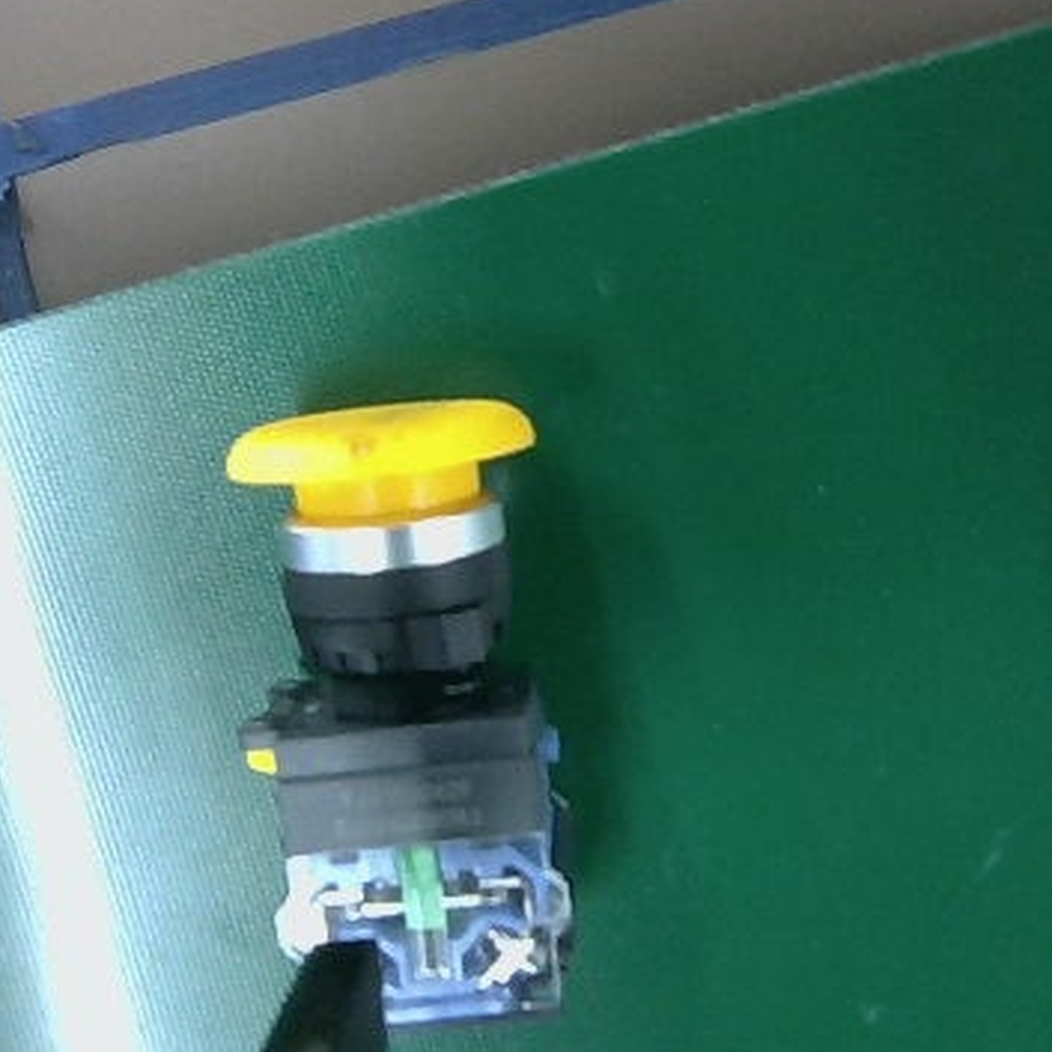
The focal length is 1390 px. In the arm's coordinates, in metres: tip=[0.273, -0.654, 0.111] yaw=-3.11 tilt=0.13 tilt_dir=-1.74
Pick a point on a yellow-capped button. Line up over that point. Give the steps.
Yellow-capped button: at (365, 463)
Where the gripper would land: (689, 887)
Gap right in the picture ≈ -0.042 m
Gap up in the picture ≈ 0.062 m
Picture right, in the arm's axes = (cos(yaw), sin(yaw)) = (cos(-3.11), sin(-3.11)) = (-1.000, -0.032)
Picture up, in the arm's axes = (-sin(yaw), cos(yaw)) = (0.032, -1.000)
Move = gap right × picture right + gap up × picture up = -0.042 × (-1.000, -0.032) + 0.062 × (0.032, -1.000) = (0.044, -0.061) m
New position = tip + move = (0.273, -0.654) + (0.044, -0.061) = (0.317, -0.715) m
Length of the move = √(0.044² + (-0.061)²) = 0.075 m
Lined up to begin with (within 0.02 m)? 0.075 ≥ 0.02, so no
